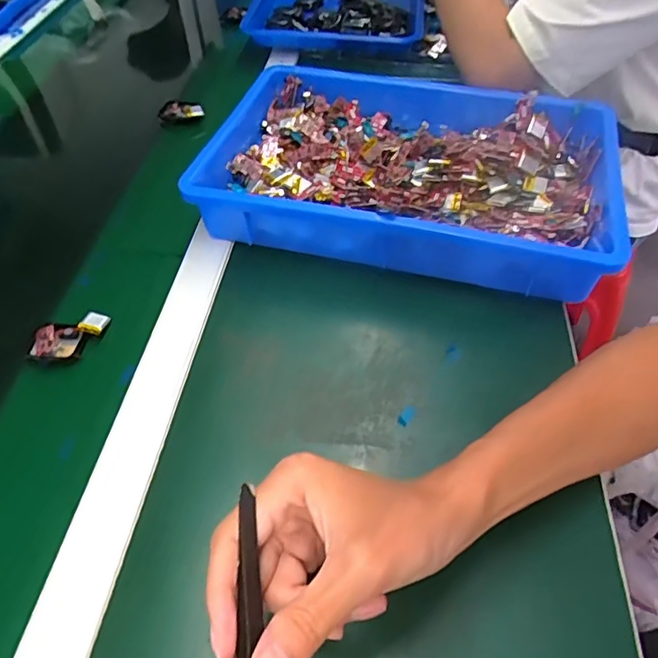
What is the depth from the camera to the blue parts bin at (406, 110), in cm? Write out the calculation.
Edge pixels: (182, 175), (630, 243)
Physical size across the view ≈ 45.6 cm
Size in the image = √((630 − 182)² + (243 − 175)²) = 453 px
Focal length ≈ 540 px
Depth = focal length × physical size / size in the image = 540 × 45.6 / 453 = 54.4 cm
